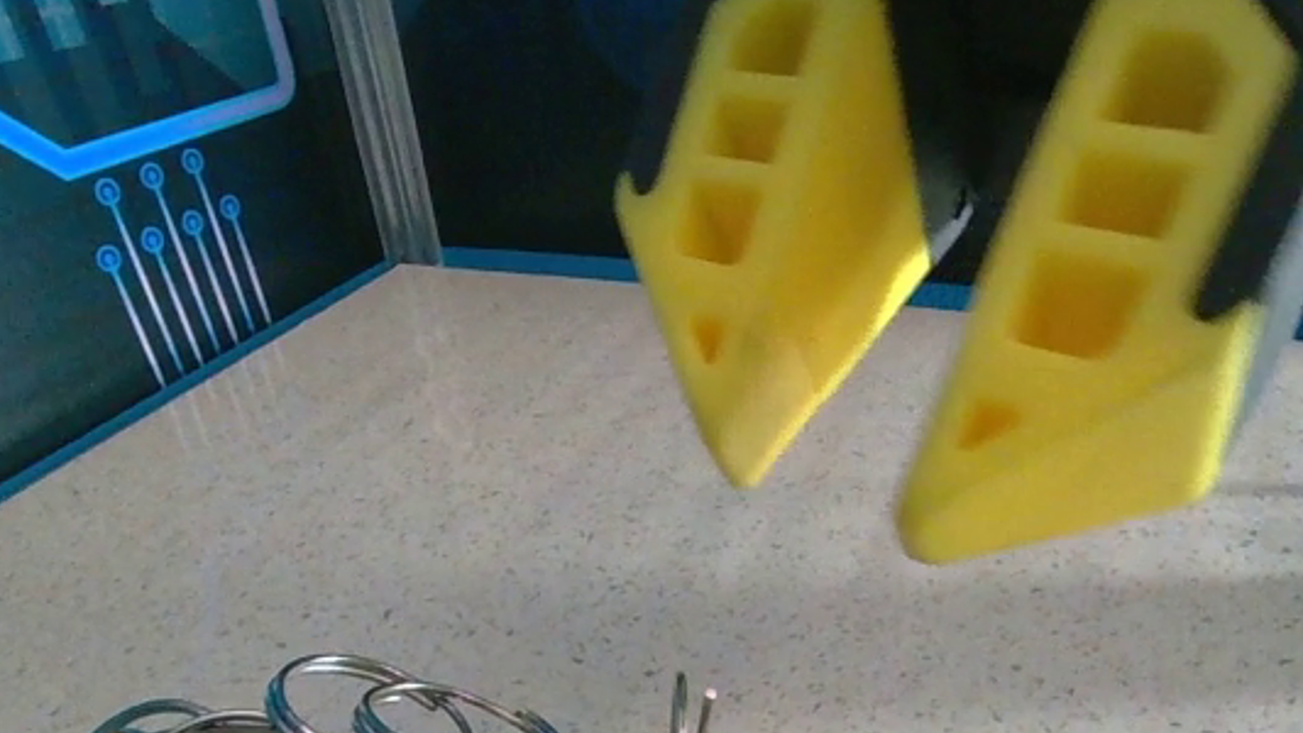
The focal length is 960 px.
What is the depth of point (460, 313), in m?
0.719
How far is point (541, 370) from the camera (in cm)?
62.6
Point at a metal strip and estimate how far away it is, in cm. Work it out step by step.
Position in the image: (372, 84)
Opposite edges: (348, 95), (408, 81)
Size in pixels = √((408 − 348)² + (95 − 81)²) = 62 px
True size ≈ 5.1 cm
Distance from the camera = focal length × true size / size in pixels = 960 × 5.1 / 62 = 79.0 cm
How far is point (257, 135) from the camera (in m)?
0.724
